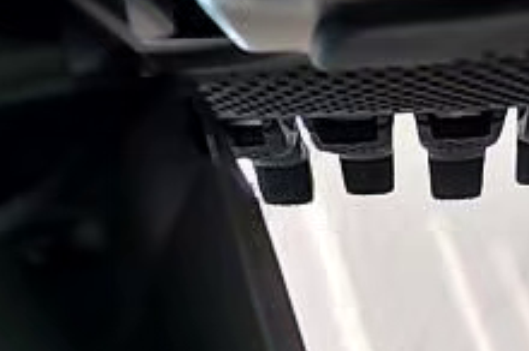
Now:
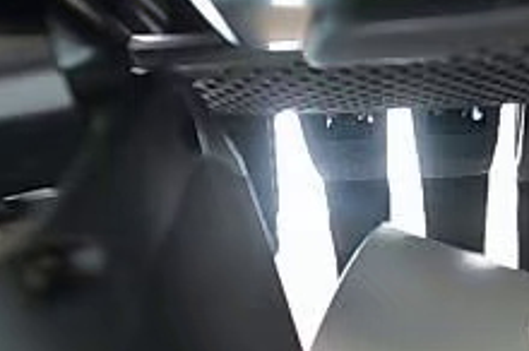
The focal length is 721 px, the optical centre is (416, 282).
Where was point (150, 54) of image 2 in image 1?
on the gripper
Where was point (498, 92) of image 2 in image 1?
on the gripper
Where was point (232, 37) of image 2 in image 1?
on the gripper
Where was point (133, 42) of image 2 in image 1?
on the gripper
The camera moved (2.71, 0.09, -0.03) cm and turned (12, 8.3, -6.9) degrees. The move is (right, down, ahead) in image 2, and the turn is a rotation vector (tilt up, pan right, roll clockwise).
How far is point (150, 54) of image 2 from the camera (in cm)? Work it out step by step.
In image 1: it moves with the camera, so can't triangulate
Depth ≈ 6.2 cm
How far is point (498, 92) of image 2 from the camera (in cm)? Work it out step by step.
In image 1: it moves with the camera, so can't triangulate
Depth ≈ 8.7 cm
